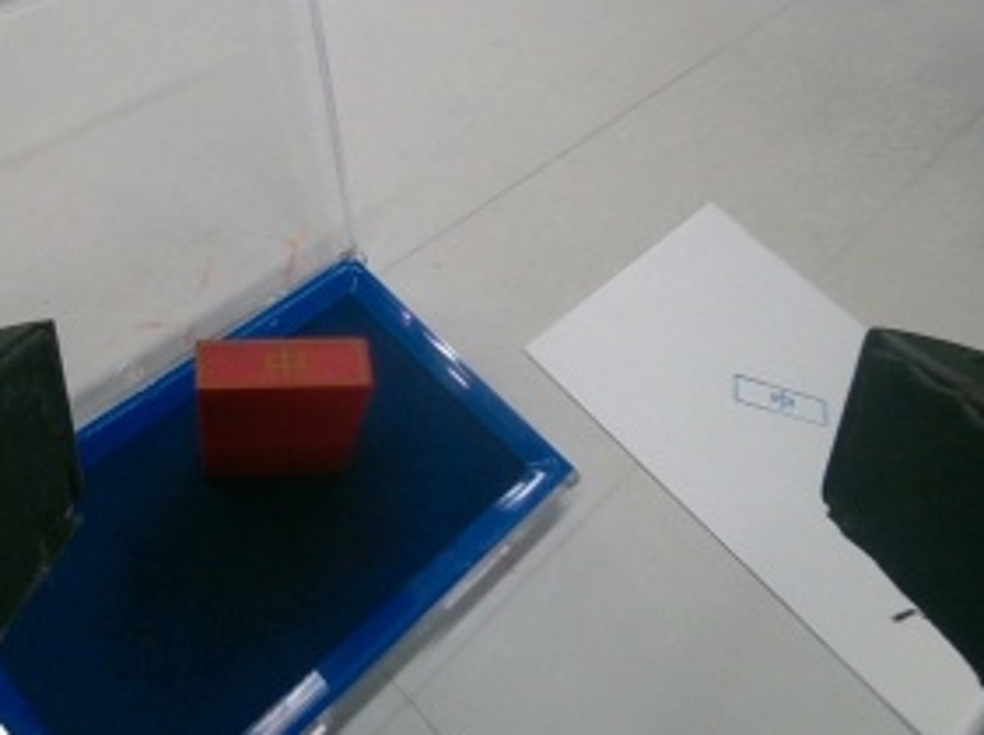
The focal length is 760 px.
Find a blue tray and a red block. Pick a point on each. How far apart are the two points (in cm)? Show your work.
Blue tray: pixel (232, 593), depth ≈ 16.2 cm
Red block: pixel (281, 390), depth ≈ 14.4 cm
Difference in the image plane ≈ 4.5 cm
Depth difference = 16.2 − 14.4 = 1.8 cm
Total distance = √(difference in the image plane² + depth difference²) = √(4.5² + 1.8²) = 4.8 cm
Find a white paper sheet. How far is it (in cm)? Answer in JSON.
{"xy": [702, 355], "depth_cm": 23.2}
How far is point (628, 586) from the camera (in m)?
0.193
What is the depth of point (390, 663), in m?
0.173
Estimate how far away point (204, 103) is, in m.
0.245
